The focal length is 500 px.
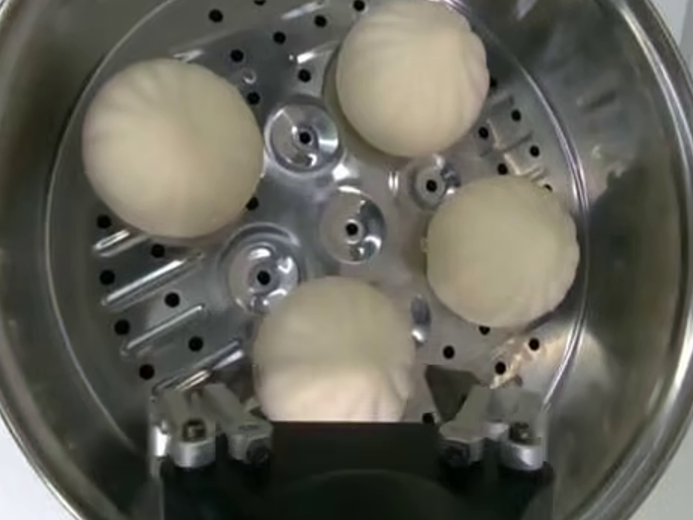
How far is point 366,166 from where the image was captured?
0.256 m

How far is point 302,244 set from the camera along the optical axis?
9.70 inches

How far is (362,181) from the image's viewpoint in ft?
0.838

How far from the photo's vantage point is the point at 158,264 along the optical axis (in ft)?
0.824

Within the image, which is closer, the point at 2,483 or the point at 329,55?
the point at 329,55

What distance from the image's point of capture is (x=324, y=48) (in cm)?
25.8

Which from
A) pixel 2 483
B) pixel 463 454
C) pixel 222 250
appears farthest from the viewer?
pixel 2 483

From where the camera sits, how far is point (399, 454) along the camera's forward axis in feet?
0.491

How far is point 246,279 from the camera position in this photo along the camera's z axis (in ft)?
0.798

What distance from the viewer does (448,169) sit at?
0.263 metres

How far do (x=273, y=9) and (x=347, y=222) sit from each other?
0.115 meters

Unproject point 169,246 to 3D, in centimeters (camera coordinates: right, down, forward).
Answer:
(-9.2, -0.7, 25.3)

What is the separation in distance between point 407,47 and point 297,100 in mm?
59

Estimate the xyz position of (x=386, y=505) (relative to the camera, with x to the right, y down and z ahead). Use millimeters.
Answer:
(10, 62, 126)

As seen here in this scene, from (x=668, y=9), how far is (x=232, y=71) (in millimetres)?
504

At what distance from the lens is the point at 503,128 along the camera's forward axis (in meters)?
0.269

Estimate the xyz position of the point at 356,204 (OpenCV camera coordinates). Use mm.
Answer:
(4, -28, 254)

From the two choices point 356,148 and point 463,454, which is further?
point 356,148

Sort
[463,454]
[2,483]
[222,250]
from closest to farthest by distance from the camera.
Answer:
[463,454], [222,250], [2,483]

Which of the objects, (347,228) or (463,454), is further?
(347,228)

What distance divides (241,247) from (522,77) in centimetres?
17.3

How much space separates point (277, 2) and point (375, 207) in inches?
4.57

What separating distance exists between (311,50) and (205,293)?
0.136 meters
